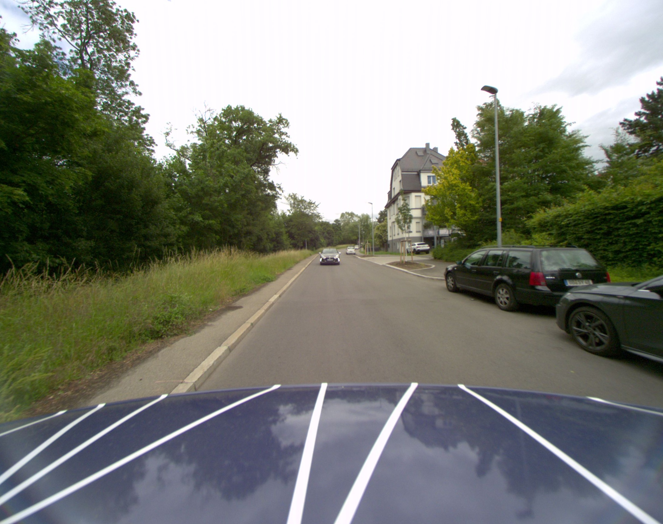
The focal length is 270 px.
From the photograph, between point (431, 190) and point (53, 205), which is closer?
point (53, 205)

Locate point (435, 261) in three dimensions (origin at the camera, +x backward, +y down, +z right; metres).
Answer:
(-22.20, -0.09, 8.61)

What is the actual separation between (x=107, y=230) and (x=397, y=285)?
45.0 ft

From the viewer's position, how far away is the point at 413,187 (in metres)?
37.9

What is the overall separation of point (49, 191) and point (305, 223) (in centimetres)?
5130

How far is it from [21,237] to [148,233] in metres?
5.29

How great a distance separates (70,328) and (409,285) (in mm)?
9804

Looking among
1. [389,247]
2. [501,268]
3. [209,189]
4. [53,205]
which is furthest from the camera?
[389,247]

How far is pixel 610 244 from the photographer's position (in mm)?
7896

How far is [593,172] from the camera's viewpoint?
16.6 m

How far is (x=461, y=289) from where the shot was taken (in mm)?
7989

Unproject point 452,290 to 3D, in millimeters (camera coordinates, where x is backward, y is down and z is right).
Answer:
(-8489, 866, 3790)

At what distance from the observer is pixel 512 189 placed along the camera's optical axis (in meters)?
16.1

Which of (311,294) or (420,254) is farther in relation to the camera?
(420,254)

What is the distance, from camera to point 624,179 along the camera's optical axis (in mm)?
16619

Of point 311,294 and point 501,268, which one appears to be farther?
point 311,294

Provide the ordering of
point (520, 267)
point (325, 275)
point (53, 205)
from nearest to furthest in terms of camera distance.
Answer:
point (520, 267) < point (53, 205) < point (325, 275)

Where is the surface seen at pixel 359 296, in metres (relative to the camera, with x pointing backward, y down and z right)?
(-8.73, 1.10, 0.91)

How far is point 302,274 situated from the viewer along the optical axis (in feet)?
52.3

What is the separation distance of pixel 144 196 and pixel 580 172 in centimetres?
2458

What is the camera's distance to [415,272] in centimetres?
1492

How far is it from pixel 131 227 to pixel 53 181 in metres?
6.26

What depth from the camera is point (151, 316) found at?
4726mm
